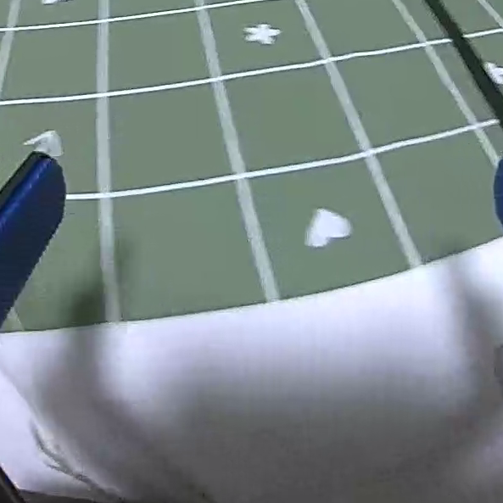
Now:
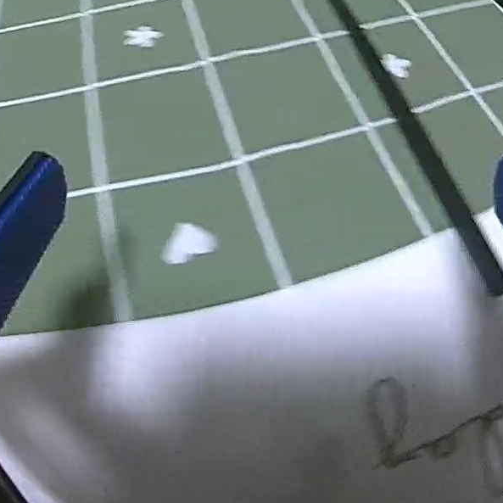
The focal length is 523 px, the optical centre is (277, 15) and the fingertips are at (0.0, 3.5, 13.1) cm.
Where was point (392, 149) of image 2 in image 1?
[498, 148]
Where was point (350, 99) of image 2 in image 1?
[459, 101]
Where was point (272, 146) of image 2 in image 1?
[395, 141]
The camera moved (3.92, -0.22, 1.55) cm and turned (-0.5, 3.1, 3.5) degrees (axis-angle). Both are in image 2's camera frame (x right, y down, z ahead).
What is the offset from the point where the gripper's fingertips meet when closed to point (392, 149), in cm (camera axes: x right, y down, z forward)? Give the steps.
Match in image 1: (498, 148)
Lens distortion: too large to triangulate
Depth: about 18.0 cm
Right of the camera: about 4.1 cm
Down from the camera: about 4.8 cm
From the fingertips = (right, down, depth) - fingertips = (4.1, 4.8, 18.0) - (0.0, 3.5, 13.1) = (4.1, 1.3, 4.9) cm
If I closed now, would that point be between the fingertips? no
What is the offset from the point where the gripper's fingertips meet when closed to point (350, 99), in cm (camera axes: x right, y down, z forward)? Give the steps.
Match in image 1: (459, 101)
Lens distortion: too large to triangulate
Depth: about 19.8 cm
Right of the camera = (x - centre x) * depth / focal length = (350 - 277) * 19.8 / 523 = 2.8 cm
Down from the camera = (y - centre y) * depth / focal length = (99 - 15) * 19.8 / 523 = 3.2 cm
From the fingertips = (right, down, depth) - fingertips = (2.8, 3.2, 19.8) - (0.0, 3.5, 13.1) = (2.8, -0.3, 6.7) cm
If I closed now, would that point be between the fingertips? no
